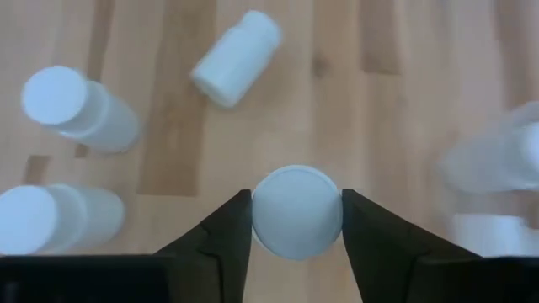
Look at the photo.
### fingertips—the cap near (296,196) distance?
0.3in

